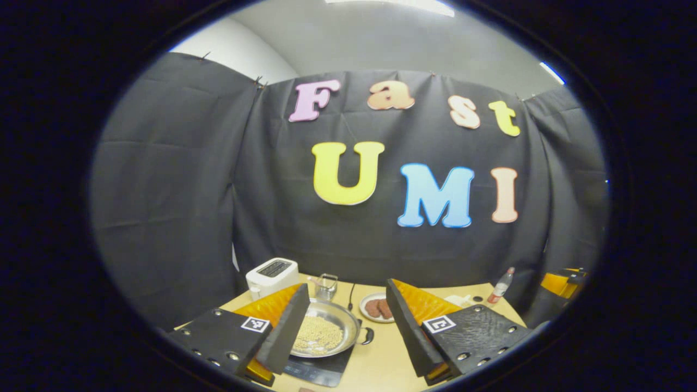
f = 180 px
What's the camera's distance to point (250,276) (millimeters)? Leave out the unit.

531

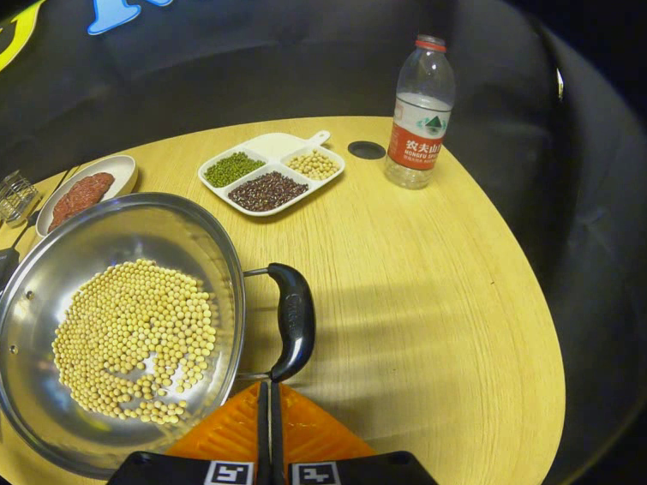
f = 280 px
What's the camera's distance to point (493,356) (millimeters)? Leave out the unit.

189

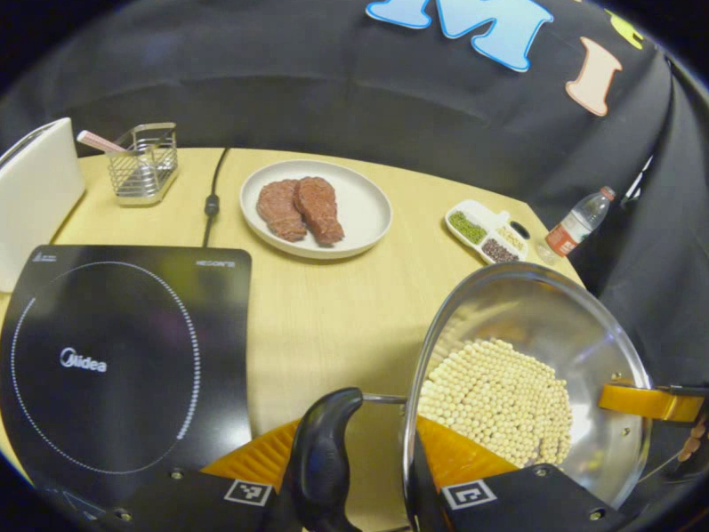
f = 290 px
What's the camera's distance to point (288,221) (millimeters)? Leave out the unit.

362

